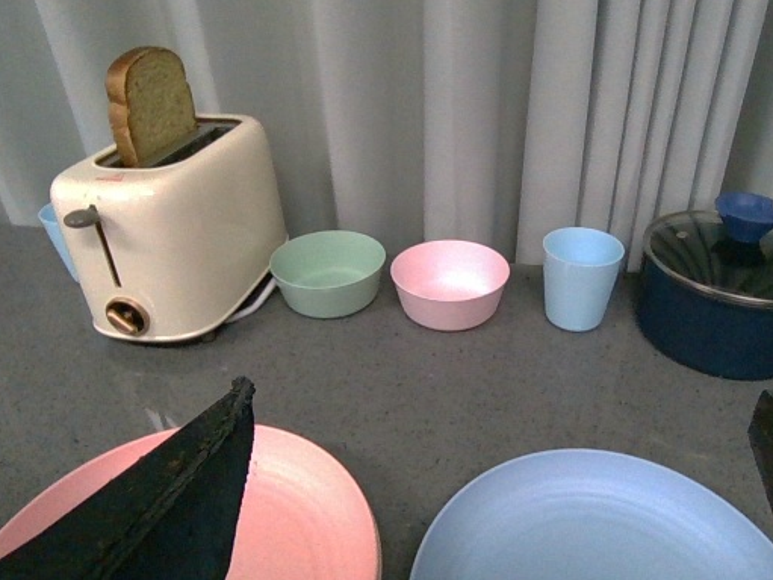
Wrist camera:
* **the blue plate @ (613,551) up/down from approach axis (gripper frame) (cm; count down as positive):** 27.1
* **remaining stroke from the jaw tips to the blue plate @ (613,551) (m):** 0.162
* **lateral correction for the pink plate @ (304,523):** left
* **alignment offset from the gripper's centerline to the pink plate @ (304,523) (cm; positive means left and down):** 9.8, 25.8
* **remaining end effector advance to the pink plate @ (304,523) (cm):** 17.3
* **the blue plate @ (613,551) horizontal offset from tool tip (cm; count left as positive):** -9.6
